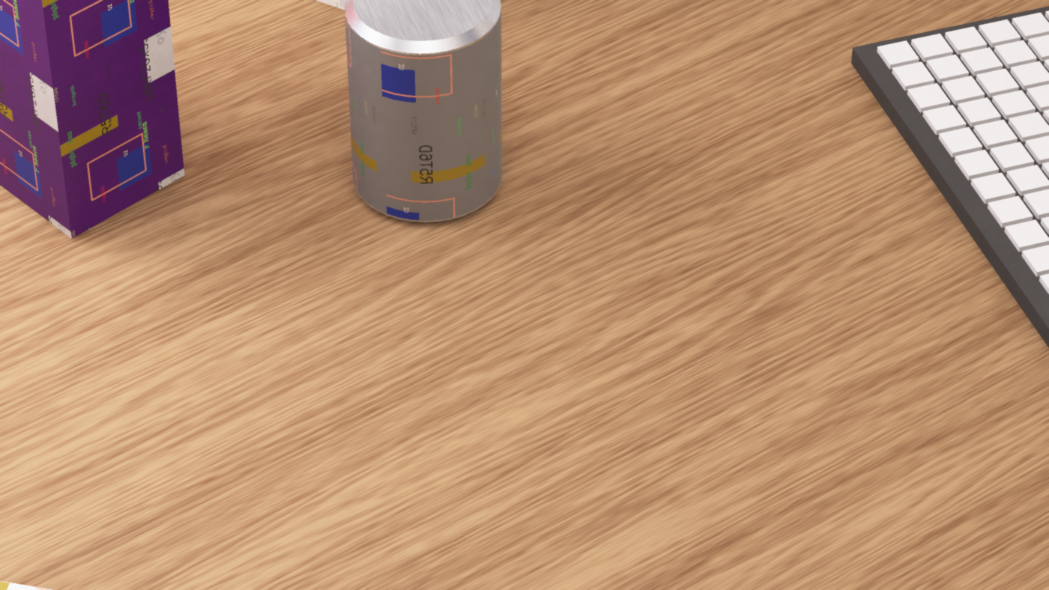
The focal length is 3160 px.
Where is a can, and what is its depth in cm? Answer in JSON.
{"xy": [425, 105], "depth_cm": 148.8}
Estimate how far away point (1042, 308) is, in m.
1.471
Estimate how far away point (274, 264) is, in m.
1.517
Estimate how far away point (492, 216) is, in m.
1.544
